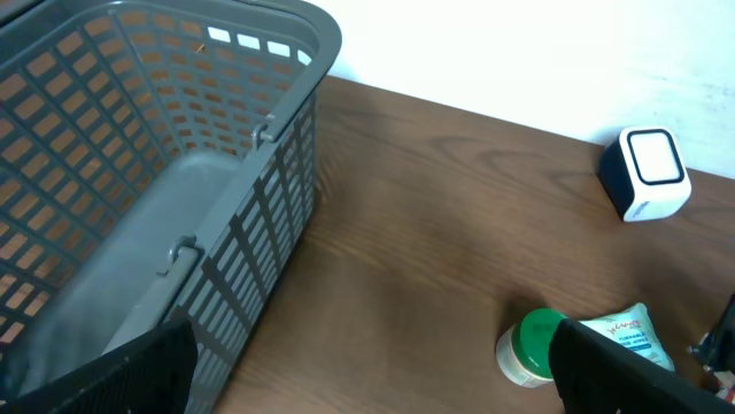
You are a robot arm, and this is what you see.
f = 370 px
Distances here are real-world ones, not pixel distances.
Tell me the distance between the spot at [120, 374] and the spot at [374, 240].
458 mm
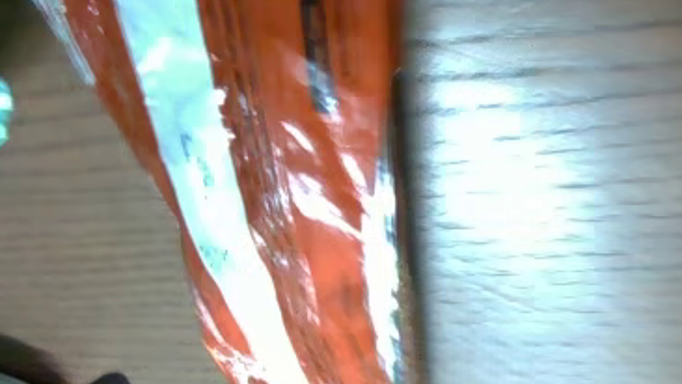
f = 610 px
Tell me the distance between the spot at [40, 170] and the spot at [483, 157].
88 mm
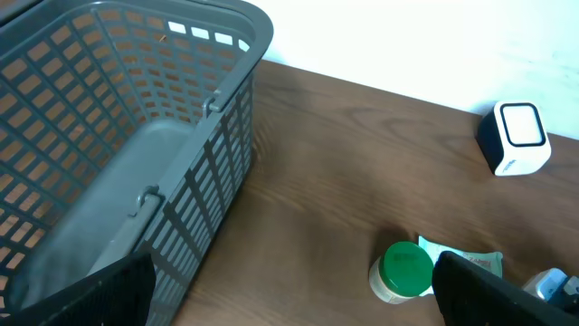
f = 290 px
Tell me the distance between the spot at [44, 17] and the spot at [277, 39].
428 mm
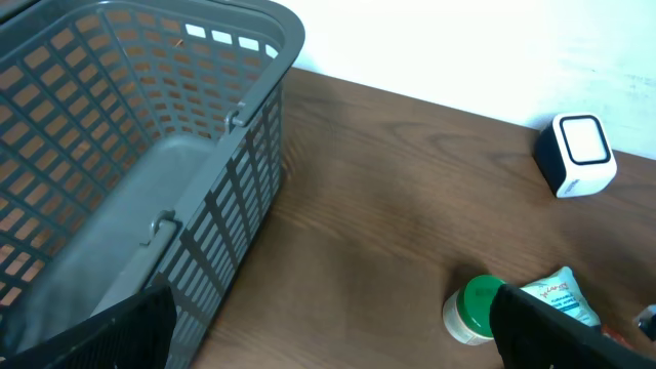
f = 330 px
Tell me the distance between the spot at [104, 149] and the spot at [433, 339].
512 mm
